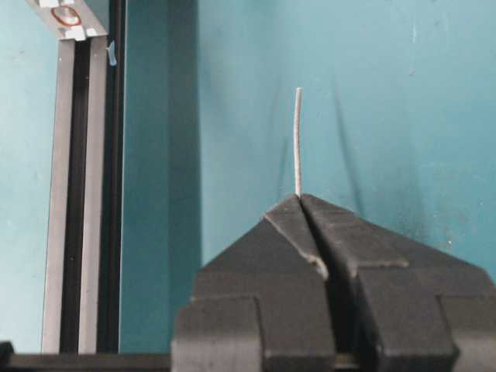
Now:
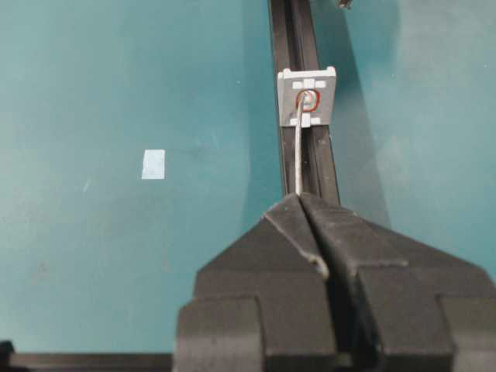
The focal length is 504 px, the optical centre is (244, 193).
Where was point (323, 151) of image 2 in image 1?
[97, 65]
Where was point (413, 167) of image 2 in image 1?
[232, 61]
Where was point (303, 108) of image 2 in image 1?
[67, 22]
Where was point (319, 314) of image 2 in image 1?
on the gripper
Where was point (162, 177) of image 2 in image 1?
out of view
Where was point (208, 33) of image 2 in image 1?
out of view
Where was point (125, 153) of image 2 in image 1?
out of view
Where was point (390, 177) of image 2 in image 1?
[207, 74]
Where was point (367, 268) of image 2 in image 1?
on the gripper
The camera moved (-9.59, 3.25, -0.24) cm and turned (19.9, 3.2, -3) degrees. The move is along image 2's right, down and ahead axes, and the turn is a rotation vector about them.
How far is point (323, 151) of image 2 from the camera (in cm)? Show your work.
In image 1: (97, 65)
Lens distortion: small
Corrected for the turn = (97, 65) rotated by (-19.9, -3.2, 3) degrees = (73, 234)
Shift in x = 73 - 323 = -250 px
Pixels from centre = 73 - 244 = -171 px
Depth = (focal length * move right - pixels from centre * move ahead) / shift = (504 * (-9.59) - (-171) * (-0.24)) / (-250) = (-4833.36 - 41.04) / (-250) = -4874.4 / (-250) = 19.5 cm
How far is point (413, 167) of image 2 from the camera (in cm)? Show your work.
In image 1: (232, 61)
Lens distortion: small
Corrected for the turn = (232, 61) rotated by (-19.9, -3.2, 3) degrees = (206, 238)
Shift in x = 206 - 413 = -207 px
Pixels from centre = 206 - 244 = -38 px
Depth = (focal length * move right - pixels from centre * move ahead) / shift = (504 * (-9.59) - (-38) * (-0.24)) / (-207) = (-4833.36 - 9.12) / (-207) = -4842.48 / (-207) = 23.4 cm
